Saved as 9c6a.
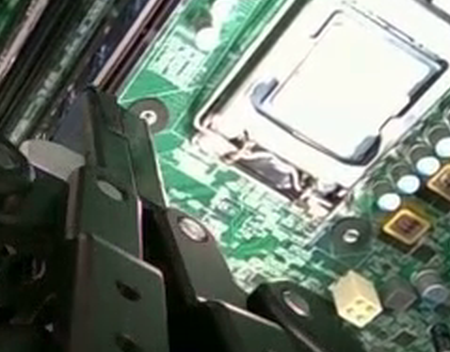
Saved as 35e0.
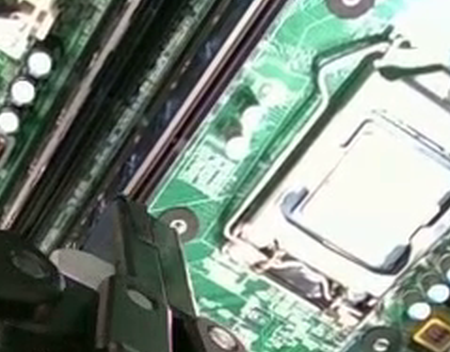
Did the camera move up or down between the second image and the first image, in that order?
Down
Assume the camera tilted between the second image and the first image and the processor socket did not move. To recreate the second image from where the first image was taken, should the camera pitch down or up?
Up
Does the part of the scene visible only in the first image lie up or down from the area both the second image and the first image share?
Down
